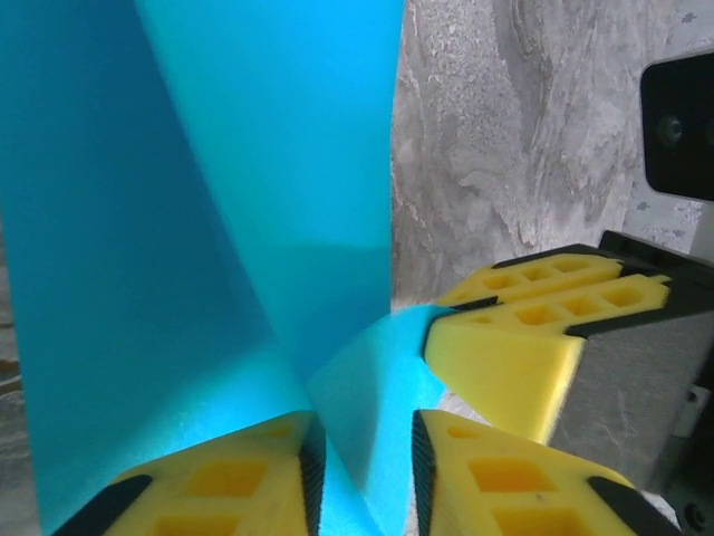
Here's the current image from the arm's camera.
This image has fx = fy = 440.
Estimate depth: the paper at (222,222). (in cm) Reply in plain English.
The z-distance from the camera to the paper at (222,222) is 9.3cm.
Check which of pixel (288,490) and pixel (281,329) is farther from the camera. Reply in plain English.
Out of pixel (288,490) and pixel (281,329), the one further from the camera is pixel (281,329).
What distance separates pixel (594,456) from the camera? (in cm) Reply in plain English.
The z-distance from the camera to pixel (594,456) is 11.0cm.
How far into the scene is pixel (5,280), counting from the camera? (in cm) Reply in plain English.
The camera's distance to pixel (5,280) comes out to 6.6cm.
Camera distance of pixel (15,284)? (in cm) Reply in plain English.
The z-distance from the camera to pixel (15,284) is 6.7cm.
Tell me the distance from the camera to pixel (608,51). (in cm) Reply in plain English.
Pixel (608,51) appears at a camera distance of 31.6cm.
